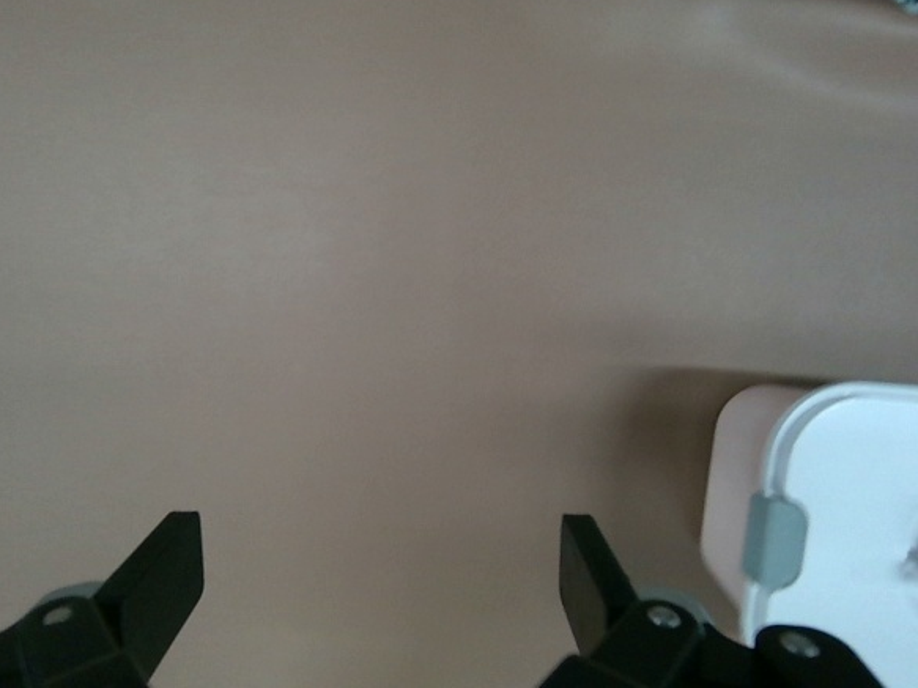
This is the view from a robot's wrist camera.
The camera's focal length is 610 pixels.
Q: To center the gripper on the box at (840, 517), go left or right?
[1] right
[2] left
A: 1
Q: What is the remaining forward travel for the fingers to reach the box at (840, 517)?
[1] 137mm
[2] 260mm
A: 2
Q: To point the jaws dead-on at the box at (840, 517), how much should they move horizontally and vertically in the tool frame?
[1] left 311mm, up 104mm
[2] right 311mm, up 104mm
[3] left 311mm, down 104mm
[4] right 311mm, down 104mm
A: 4
